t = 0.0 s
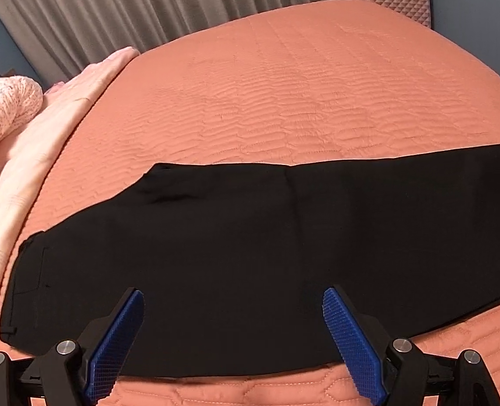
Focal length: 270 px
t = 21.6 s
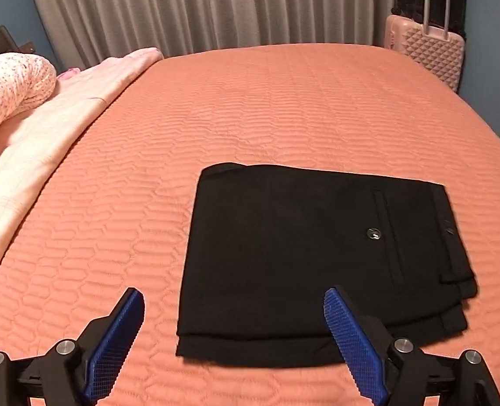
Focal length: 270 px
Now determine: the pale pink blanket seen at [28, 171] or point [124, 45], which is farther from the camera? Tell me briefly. Point [124, 45] is deeper.
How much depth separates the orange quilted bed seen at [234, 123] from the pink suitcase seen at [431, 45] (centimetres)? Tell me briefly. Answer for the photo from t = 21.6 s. The pink suitcase seen at [431, 45] is farther by 40.2cm.
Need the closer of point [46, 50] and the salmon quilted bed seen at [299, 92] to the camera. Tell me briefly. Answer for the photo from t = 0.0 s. The salmon quilted bed seen at [299, 92], I think.
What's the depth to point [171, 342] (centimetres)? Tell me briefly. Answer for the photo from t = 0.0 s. 21.7cm.
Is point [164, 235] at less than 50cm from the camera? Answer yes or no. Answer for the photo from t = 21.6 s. Yes.
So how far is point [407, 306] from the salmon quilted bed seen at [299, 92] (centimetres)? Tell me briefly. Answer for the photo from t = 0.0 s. Estimated: 38.8cm.
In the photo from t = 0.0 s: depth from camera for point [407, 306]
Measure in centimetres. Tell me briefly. It's 18.5cm away.
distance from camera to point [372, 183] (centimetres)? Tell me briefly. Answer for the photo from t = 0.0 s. About 26.6cm.
